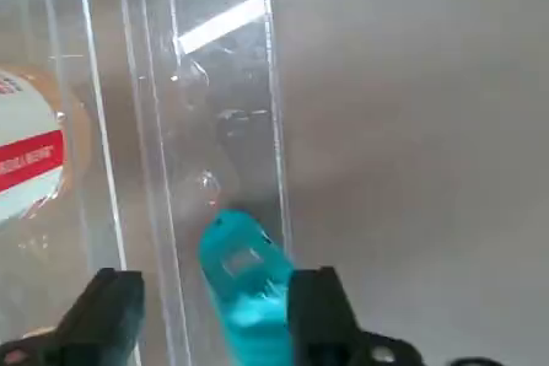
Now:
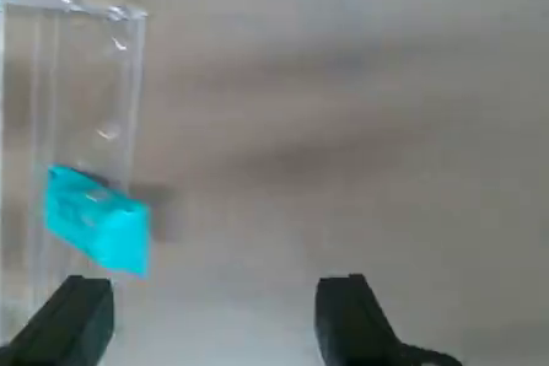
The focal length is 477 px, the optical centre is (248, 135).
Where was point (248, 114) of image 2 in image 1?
[453, 61]
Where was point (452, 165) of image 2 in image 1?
out of view
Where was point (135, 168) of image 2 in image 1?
[297, 188]
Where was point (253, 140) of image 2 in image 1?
[468, 98]
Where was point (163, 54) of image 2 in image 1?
[308, 7]
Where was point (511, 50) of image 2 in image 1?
out of view
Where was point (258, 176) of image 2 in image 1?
[487, 151]
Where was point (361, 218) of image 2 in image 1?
out of view
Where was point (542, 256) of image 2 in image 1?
out of view
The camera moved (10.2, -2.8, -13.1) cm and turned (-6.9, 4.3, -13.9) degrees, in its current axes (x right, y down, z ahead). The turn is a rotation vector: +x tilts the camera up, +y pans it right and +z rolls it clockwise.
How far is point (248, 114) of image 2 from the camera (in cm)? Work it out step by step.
In image 1: (453, 61)
Lens distortion: small
With the camera's turn undone = (453, 61) rotated by (6.9, -4.3, 13.9) degrees = (434, 52)
Disparity in x = 434 - 248 = 186 px
Pixels from centre = 434 - 248 = 186 px
Depth = (focal length * move right - pixels from centre * move ahead) / disparity = (477 * 10.2 - 186 * (-13.1)) / 186 = (4865.4 - (-2436.6)) / 186 = 7302 / 186 = 39.3 cm
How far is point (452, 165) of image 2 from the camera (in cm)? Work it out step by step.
In image 1: out of view, so can't triangulate
Estimated depth: about 38.5 cm
